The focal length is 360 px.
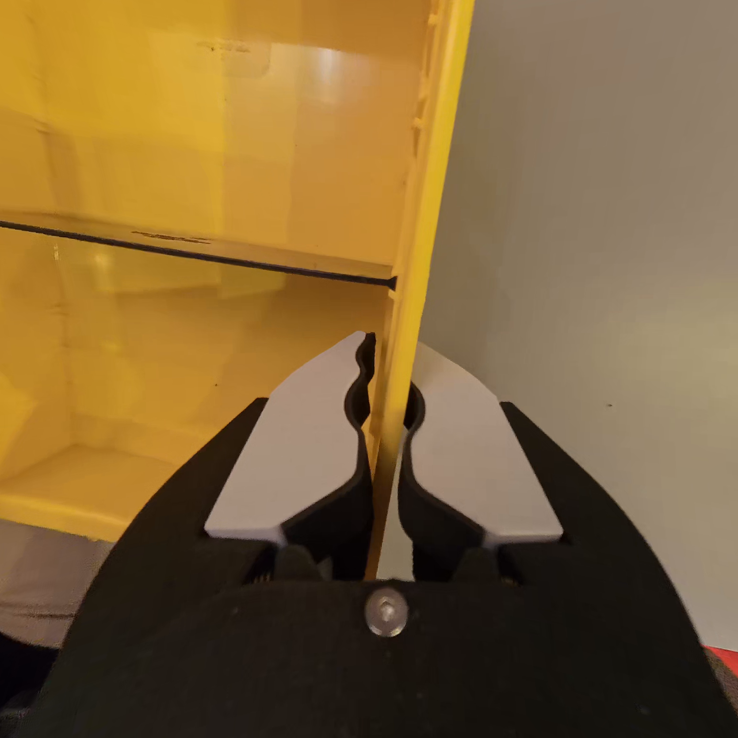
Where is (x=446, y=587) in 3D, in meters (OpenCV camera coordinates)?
(0.011, 0.032, 0.052)

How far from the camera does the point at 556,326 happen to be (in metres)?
0.18

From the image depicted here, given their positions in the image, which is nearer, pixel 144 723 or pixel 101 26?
pixel 144 723

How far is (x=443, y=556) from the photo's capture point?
72 millimetres

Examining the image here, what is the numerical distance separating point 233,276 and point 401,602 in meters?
0.18

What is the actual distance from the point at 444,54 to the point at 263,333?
0.15 m

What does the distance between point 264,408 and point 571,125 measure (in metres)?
0.18

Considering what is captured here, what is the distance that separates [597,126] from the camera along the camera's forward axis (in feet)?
0.50

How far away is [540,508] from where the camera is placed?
6.6 cm

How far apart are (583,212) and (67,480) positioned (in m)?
0.30

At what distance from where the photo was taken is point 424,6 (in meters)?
0.14

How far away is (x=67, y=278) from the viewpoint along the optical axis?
20.5 centimetres

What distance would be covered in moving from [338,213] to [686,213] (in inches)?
6.31

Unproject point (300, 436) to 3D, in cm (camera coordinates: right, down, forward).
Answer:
(-1.6, 1.6, 8.3)

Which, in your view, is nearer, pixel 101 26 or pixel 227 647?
pixel 227 647

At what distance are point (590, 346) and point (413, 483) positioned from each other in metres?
0.15

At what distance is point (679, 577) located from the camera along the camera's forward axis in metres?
0.20

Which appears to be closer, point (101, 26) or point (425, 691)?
point (425, 691)

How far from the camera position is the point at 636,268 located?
16.4 cm

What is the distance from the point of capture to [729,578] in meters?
0.20

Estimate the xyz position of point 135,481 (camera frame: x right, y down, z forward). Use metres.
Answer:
(-0.130, 0.063, 0.206)
